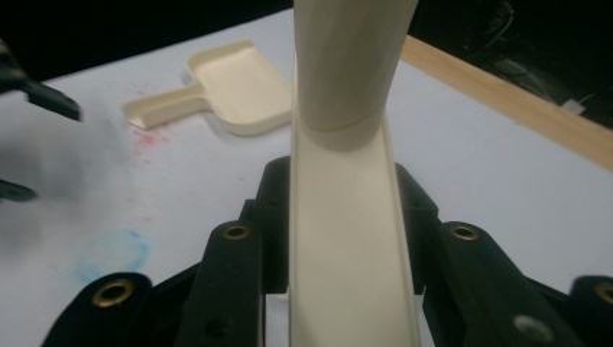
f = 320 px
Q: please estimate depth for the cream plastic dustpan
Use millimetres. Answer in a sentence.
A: The camera is 376 mm from the cream plastic dustpan.
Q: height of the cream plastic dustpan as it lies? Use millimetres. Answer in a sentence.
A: Its top is 19 mm up.
